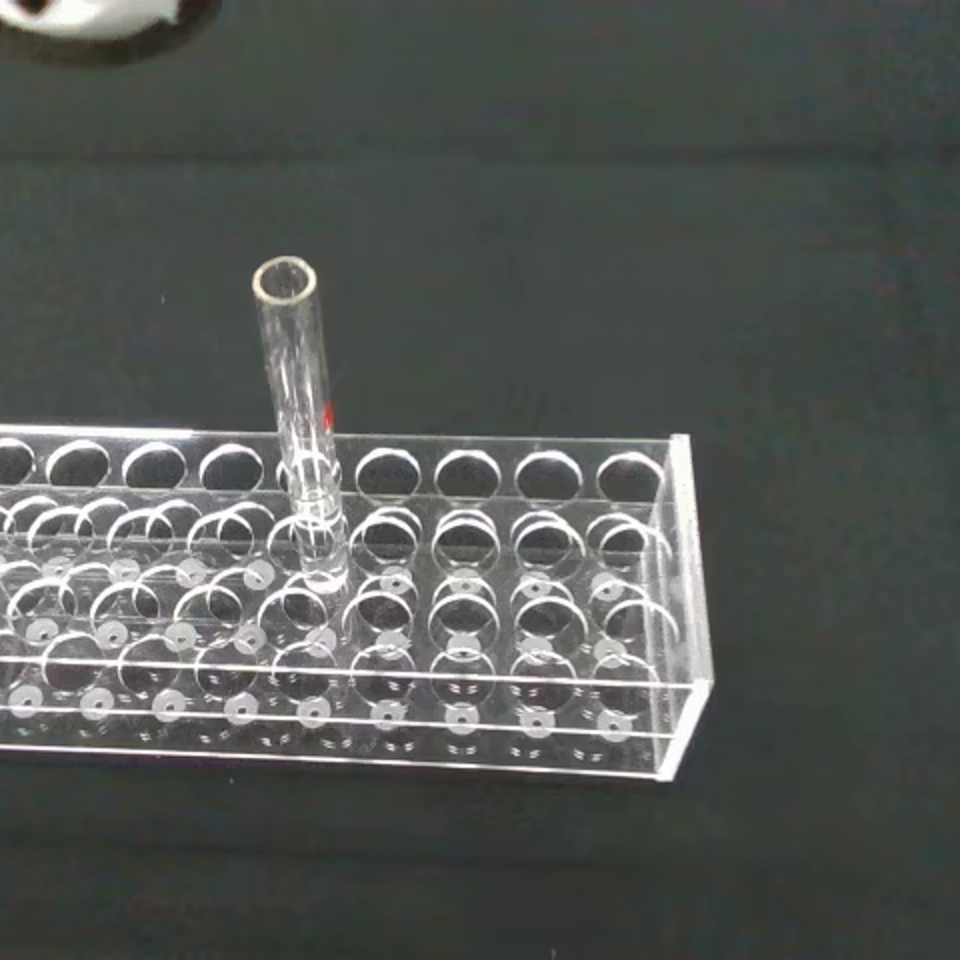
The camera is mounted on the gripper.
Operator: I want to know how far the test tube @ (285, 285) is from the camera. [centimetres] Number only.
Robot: 31.3
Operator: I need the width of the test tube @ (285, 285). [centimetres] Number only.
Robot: 1.6
